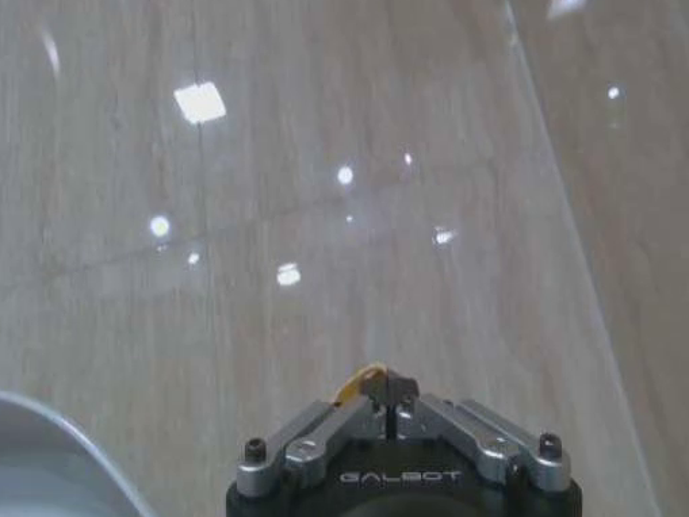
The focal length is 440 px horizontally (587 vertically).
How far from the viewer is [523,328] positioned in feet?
1.873

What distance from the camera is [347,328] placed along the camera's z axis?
23.20 inches

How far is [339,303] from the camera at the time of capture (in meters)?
0.596

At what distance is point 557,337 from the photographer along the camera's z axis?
1.854 feet

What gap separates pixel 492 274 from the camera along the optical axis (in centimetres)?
59.2

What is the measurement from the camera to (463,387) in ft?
1.828

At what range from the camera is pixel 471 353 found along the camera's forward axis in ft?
1.873
